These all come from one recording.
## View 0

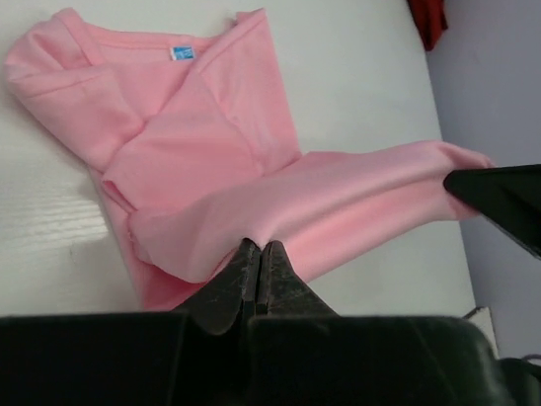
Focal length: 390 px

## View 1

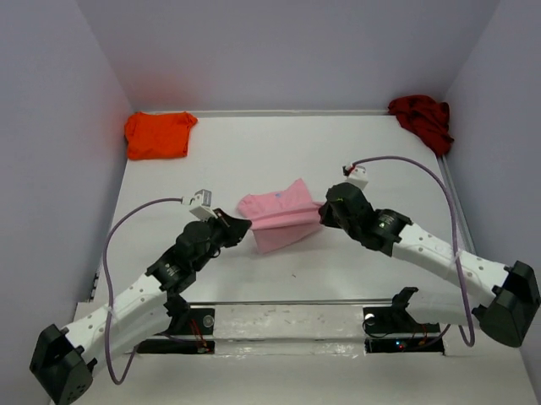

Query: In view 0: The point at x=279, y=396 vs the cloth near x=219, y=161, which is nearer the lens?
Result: the point at x=279, y=396
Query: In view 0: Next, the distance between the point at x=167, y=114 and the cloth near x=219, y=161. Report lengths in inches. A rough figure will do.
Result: 2 in
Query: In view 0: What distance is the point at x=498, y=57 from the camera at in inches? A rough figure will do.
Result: 28 in
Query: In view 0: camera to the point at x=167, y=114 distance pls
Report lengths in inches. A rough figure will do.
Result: 11 in
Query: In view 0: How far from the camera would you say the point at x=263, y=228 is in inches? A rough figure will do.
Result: 6 in
